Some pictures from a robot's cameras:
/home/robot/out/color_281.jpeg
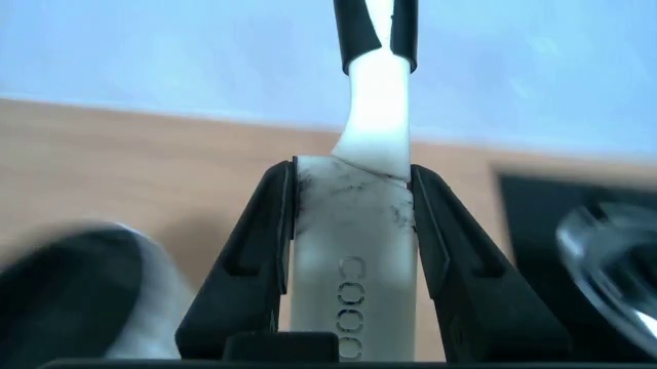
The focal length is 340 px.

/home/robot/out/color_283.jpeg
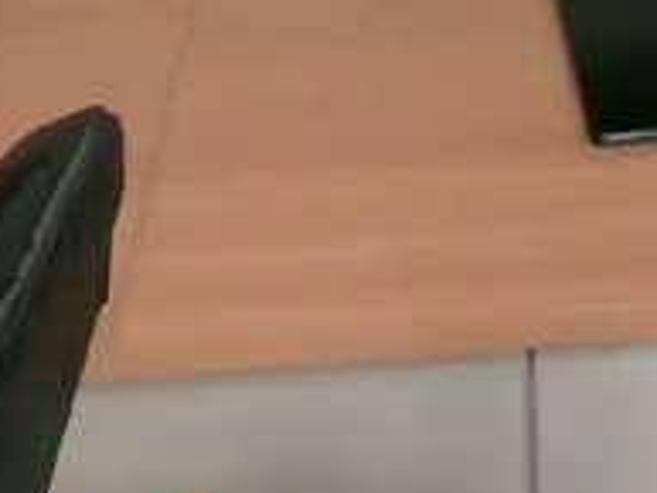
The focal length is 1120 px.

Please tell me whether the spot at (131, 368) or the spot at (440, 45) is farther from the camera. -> spot at (440, 45)
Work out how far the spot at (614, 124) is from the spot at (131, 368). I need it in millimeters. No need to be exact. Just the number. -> 236
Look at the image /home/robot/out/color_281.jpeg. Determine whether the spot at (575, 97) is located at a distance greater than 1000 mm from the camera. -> No.
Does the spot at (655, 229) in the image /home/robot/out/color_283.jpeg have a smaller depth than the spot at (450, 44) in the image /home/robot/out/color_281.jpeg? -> Yes.
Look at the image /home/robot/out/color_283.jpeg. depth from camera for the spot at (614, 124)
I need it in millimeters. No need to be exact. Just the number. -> 494
